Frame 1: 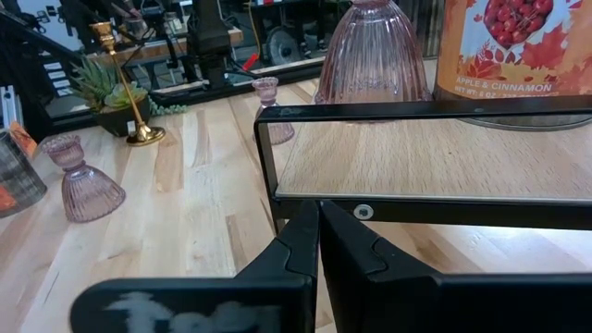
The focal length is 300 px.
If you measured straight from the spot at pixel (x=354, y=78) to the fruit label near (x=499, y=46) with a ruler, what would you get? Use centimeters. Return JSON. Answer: {"result_cm": 6.5}
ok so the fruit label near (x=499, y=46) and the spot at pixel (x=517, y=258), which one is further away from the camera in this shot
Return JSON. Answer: {"result": "spot at pixel (x=517, y=258)"}
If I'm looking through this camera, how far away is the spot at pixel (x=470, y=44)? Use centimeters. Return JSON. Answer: {"result_cm": 13.4}
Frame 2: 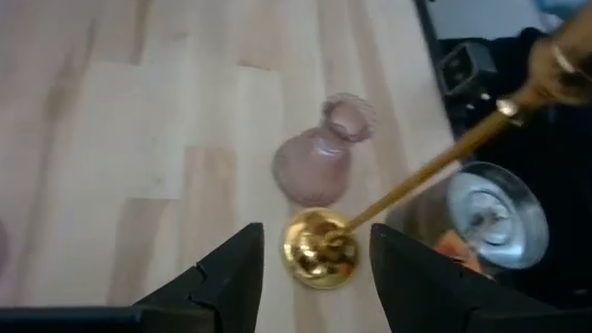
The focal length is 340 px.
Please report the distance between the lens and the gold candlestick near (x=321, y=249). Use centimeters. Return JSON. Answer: {"result_cm": 29.0}
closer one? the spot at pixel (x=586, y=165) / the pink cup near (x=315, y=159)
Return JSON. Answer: {"result": "pink cup near (x=315, y=159)"}
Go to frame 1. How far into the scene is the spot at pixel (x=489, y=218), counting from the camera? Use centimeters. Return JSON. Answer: {"result_cm": 10.3}
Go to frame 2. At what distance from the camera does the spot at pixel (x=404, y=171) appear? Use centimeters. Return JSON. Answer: {"result_cm": 36.4}
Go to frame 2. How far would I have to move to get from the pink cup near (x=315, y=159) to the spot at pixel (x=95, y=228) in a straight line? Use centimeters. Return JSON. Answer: {"result_cm": 17.6}
